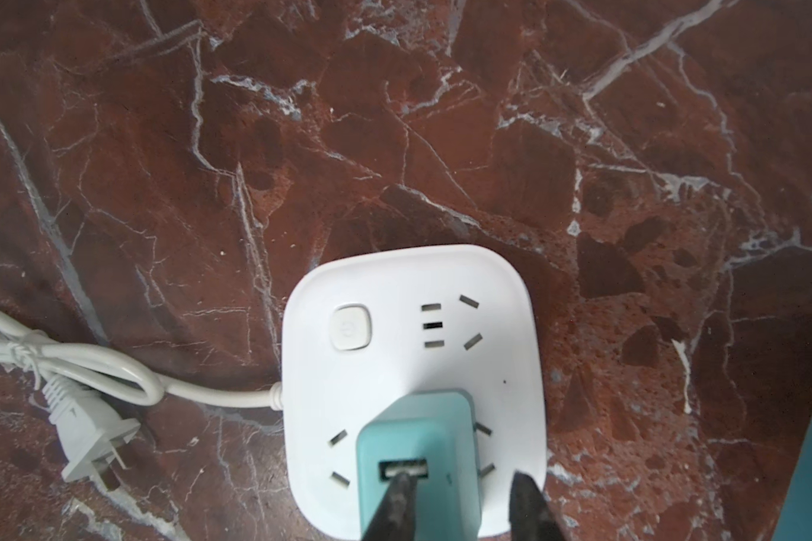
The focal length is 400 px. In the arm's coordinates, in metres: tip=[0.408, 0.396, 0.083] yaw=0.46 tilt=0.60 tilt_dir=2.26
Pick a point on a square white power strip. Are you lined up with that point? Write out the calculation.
Square white power strip: pixel (384, 286)
Where the gripper would land, going straight down: (455, 484)
Offset right in the image ~ -0.034 m
Offset up in the image ~ 0.048 m
Image right, in the arm's axes = (cos(yaw), sin(yaw)) = (cos(0.46), sin(0.46)) = (0.896, 0.444)
Image up, in the arm's axes = (-sin(yaw), cos(yaw)) = (-0.444, 0.896)
Move = offset right * image right + offset up * image up = -0.034 * (0.896, 0.444) + 0.048 * (-0.444, 0.896) = (-0.052, 0.028) m
Target = tip + move = (0.408, 0.396) + (-0.052, 0.028) = (0.356, 0.424) m
Length of the move = sqrt((-0.052)**2 + 0.028**2) = 0.059 m
Lined up (within 0.02 m)? 0.059 >= 0.02, so no
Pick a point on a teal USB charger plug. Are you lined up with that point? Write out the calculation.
Teal USB charger plug: pixel (418, 428)
Where the gripper would land, going straight down: (455, 484)
Offset right in the image ~ -0.009 m
Offset up in the image ~ 0.012 m
Image right, in the arm's axes = (cos(yaw), sin(yaw)) = (cos(0.46), sin(0.46)) = (0.896, 0.444)
Image up, in the arm's axes = (-sin(yaw), cos(yaw)) = (-0.444, 0.896)
Move = offset right * image right + offset up * image up = -0.009 * (0.896, 0.444) + 0.012 * (-0.444, 0.896) = (-0.013, 0.007) m
Target = tip + move = (0.408, 0.396) + (-0.013, 0.007) = (0.395, 0.403) m
Length of the move = sqrt((-0.013)**2 + 0.007**2) = 0.015 m
Lined up (within 0.02 m)? 0.015 < 0.02, so yes
